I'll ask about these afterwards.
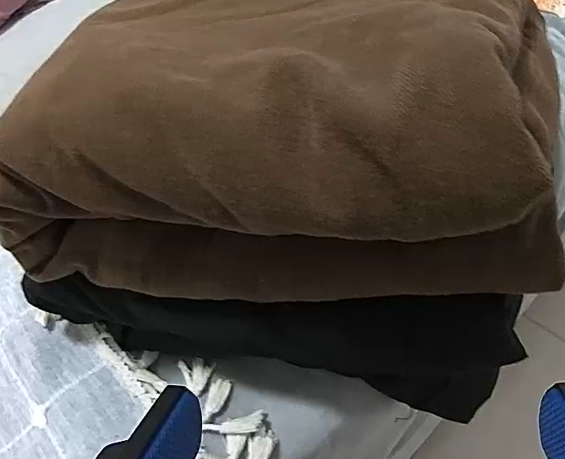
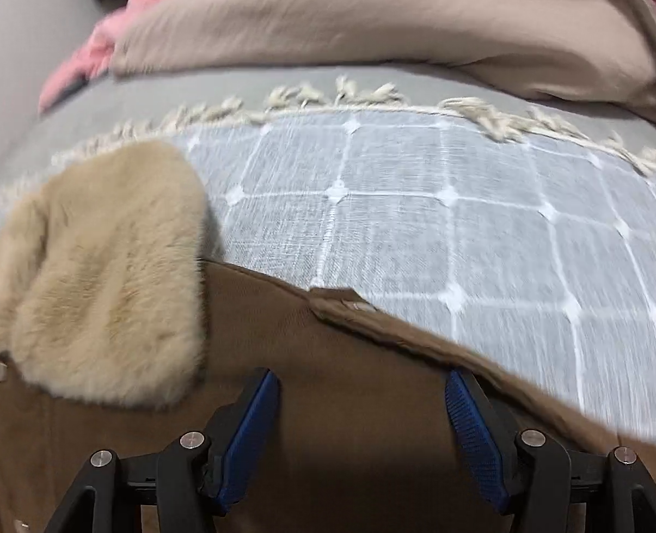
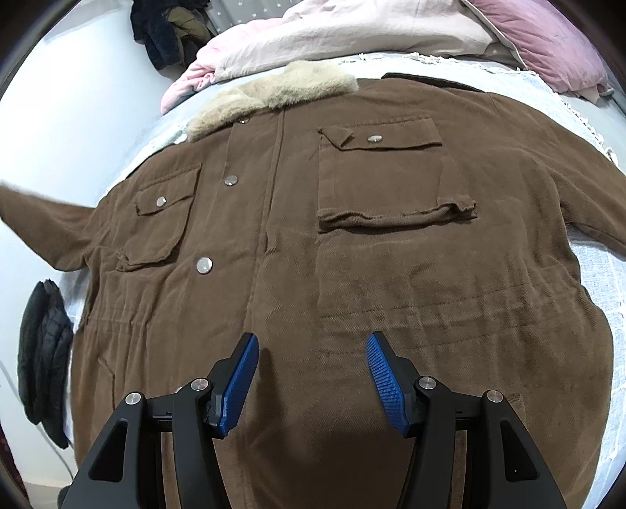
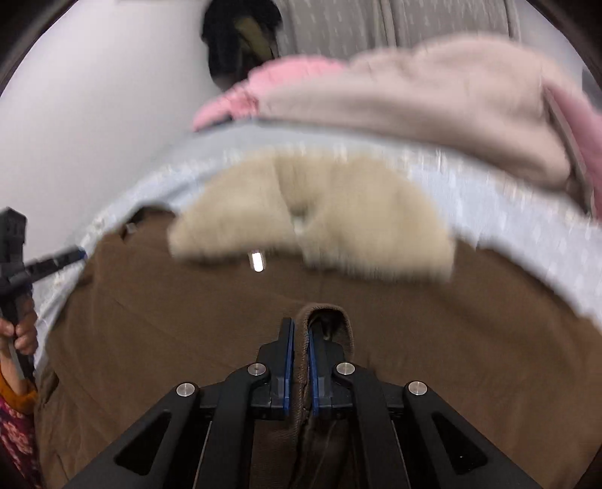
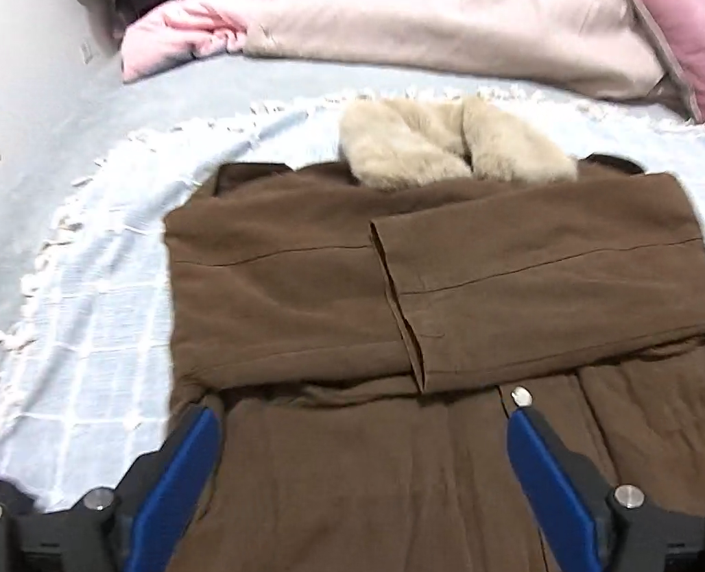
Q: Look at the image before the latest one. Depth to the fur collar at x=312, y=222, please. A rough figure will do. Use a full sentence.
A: The distance between the camera and the fur collar at x=312, y=222 comes out to 162 millimeters.
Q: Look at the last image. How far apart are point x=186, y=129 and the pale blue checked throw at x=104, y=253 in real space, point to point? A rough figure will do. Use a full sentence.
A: The estimated distance from the pale blue checked throw at x=104, y=253 to point x=186, y=129 is 245 millimeters.
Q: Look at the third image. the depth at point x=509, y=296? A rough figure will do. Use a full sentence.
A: Judging by eye, point x=509, y=296 is 109 millimeters from the camera.
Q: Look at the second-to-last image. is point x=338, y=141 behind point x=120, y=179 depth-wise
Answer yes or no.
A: no
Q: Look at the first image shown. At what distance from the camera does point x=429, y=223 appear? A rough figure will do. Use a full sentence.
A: Point x=429, y=223 has a depth from the camera of 134 millimeters.
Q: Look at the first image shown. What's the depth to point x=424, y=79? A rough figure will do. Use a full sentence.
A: Judging by eye, point x=424, y=79 is 127 millimeters from the camera.
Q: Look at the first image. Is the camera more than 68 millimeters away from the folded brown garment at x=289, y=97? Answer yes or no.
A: yes
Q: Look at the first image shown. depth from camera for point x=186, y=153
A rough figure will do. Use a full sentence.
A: Judging by eye, point x=186, y=153 is 152 millimeters from the camera.
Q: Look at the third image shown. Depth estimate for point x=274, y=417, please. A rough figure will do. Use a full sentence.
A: Point x=274, y=417 lies at roughly 124 millimeters from the camera.
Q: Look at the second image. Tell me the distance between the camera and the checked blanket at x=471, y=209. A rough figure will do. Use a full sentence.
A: From the lens, the checked blanket at x=471, y=209 is about 199 millimeters away.
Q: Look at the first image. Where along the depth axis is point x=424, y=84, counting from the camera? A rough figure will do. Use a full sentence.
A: Seen from the camera, point x=424, y=84 lies at a depth of 126 millimeters.
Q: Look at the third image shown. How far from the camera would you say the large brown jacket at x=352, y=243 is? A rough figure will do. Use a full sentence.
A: Seen from the camera, the large brown jacket at x=352, y=243 lies at a depth of 156 millimeters.
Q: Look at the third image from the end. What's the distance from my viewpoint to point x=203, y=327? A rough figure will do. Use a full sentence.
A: Seen from the camera, point x=203, y=327 lies at a depth of 165 millimeters.
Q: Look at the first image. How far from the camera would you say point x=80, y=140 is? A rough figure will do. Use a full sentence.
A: In camera coordinates, point x=80, y=140 has a depth of 167 millimeters.
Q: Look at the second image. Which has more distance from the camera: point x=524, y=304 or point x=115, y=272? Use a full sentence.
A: Of point x=115, y=272 and point x=524, y=304, the more distant from the viewpoint is point x=524, y=304.
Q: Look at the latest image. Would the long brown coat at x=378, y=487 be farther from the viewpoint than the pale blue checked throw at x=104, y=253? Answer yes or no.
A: no
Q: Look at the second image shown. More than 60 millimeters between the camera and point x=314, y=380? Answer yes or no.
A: yes
